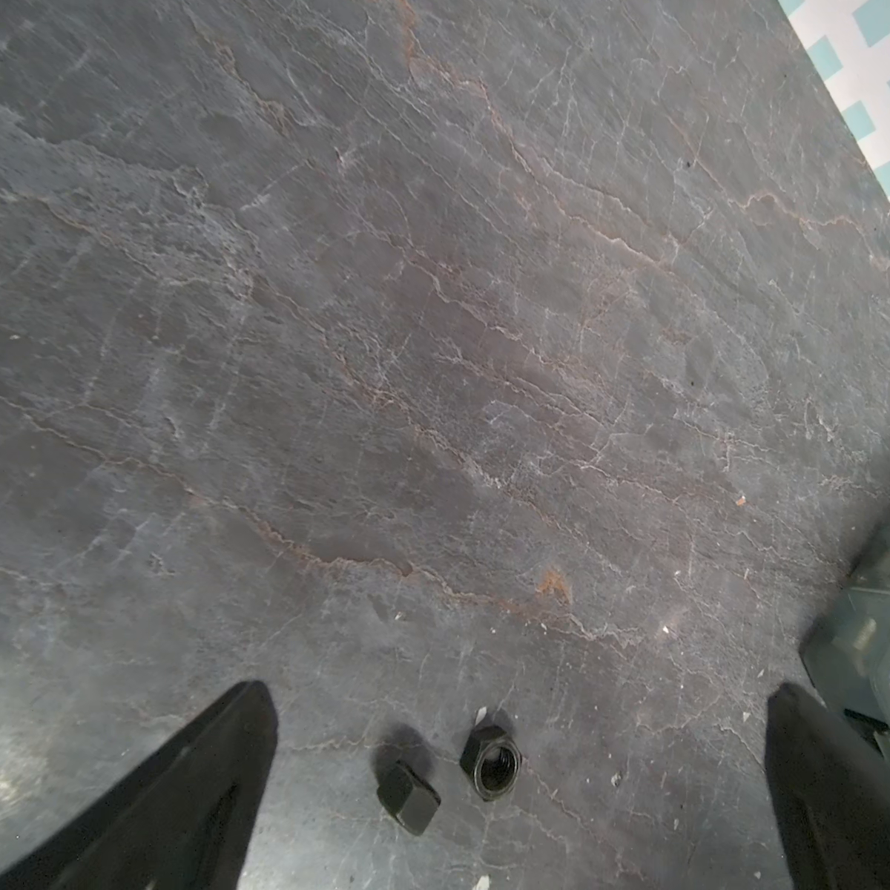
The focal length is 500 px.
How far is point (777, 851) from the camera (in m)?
0.28
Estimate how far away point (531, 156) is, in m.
0.25
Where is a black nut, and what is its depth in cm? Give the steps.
Position in the image: (492, 762)
Endpoints: (467, 775), (515, 745)
Apparent span = sqrt((515 - 467)^2 + (775 - 745)^2) = 57 px
Real span ≈ 2.1 cm
Depth = focal length * real span / apparent span = 500 * 2.1 / 57 = 18.4 cm
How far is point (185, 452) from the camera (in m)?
0.17
